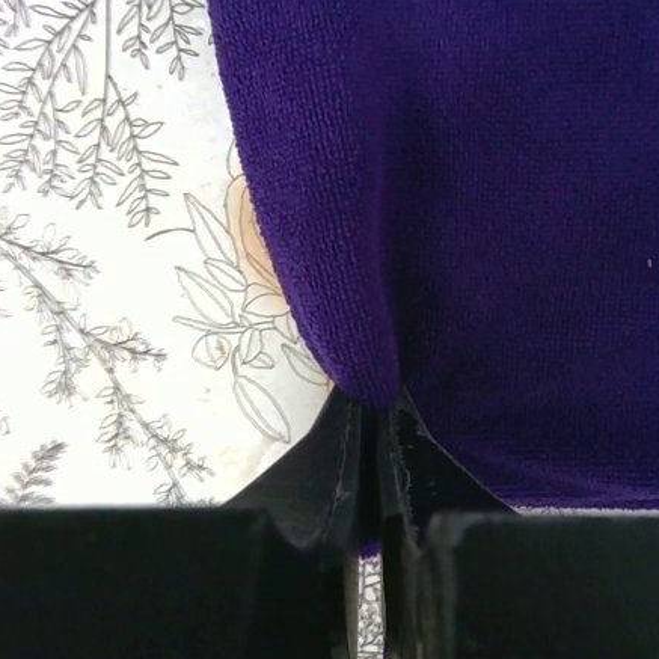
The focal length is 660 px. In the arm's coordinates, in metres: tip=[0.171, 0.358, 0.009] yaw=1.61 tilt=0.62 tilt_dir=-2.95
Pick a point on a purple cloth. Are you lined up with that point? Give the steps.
Purple cloth: at (625, 162)
Where the gripper would land if it went straight down: (371, 392)
Error right in the image ≈ 0.051 m
Error up in the image ≈ 0.052 m
Image right, in the arm's axes = (cos(yaw), sin(yaw)) = (cos(1.61), sin(1.61)) = (-0.039, 0.999)
Image up, in the arm's axes = (-sin(yaw), cos(yaw)) = (-0.999, -0.039)
Move = error right * image right + error up * image up = 0.051 * (-0.039, 0.999) + 0.052 * (-0.999, -0.039) = (-0.054, 0.049) m
New position = tip + move = (0.171, 0.358) + (-0.054, 0.049) = (0.117, 0.407) m
Length of the move = sqrt((-0.054)^2 + 0.049^2) = 0.073 m
Lined up (within 0.02 m)? 0.073 >= 0.02, so no
